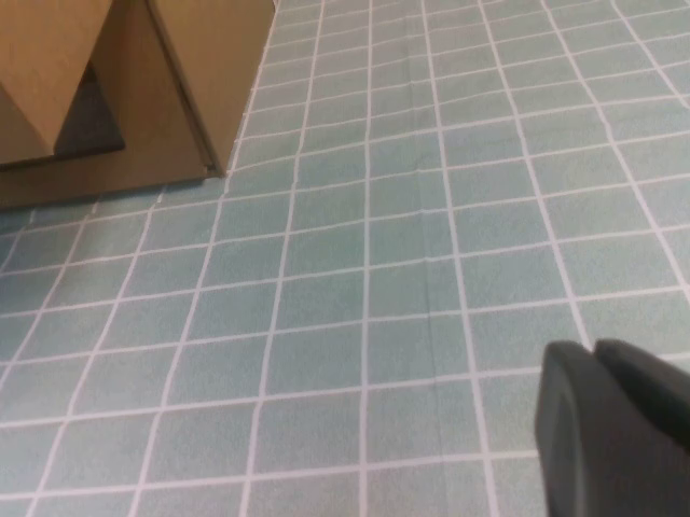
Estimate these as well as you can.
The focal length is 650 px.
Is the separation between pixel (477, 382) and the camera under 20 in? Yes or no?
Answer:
yes
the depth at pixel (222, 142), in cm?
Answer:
Around 40.5 cm.
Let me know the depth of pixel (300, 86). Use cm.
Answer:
I'd estimate 47.5 cm.
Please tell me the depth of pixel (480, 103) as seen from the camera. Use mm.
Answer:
Somewhere near 408 mm.
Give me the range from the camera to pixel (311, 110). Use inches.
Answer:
Somewhere near 17.5 in.
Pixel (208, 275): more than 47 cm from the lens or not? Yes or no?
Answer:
no
